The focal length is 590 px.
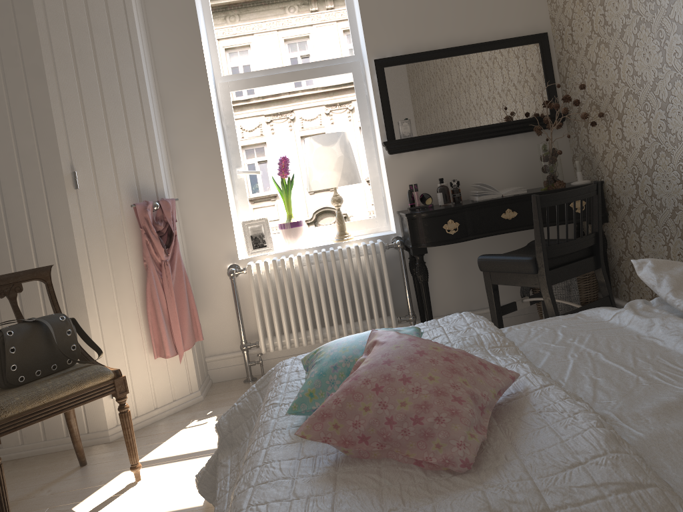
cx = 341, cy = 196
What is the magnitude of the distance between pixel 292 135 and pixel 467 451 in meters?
2.90

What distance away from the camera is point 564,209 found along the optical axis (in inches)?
123

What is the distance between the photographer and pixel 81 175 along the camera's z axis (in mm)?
2866

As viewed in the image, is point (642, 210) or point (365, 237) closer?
point (642, 210)

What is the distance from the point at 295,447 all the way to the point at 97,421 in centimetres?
199

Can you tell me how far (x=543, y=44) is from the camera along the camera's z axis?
11.6 feet

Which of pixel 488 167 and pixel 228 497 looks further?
pixel 488 167

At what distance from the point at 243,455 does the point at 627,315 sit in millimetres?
1204

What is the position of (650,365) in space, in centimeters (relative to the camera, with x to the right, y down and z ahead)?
(75, 41, 143)

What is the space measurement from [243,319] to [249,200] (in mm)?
745

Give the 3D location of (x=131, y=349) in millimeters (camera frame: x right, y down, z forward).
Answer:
(-1056, 764, 2954)

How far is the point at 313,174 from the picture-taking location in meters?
3.48

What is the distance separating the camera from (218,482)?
5.53 feet

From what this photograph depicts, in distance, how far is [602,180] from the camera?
322 centimetres

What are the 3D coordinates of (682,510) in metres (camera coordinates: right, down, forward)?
(0.47, 0.43, 0.81)

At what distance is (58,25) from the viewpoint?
2.86 meters

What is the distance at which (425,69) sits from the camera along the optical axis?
3513mm

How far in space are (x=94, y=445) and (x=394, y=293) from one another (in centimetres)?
177

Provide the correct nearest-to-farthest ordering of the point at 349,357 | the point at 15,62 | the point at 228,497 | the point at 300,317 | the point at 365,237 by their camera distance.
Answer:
1. the point at 349,357
2. the point at 228,497
3. the point at 15,62
4. the point at 300,317
5. the point at 365,237

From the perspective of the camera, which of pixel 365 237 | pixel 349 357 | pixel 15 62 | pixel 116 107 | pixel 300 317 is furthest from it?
pixel 365 237

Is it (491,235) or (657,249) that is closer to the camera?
(657,249)

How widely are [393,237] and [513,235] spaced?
73cm

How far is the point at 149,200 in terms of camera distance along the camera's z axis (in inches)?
122
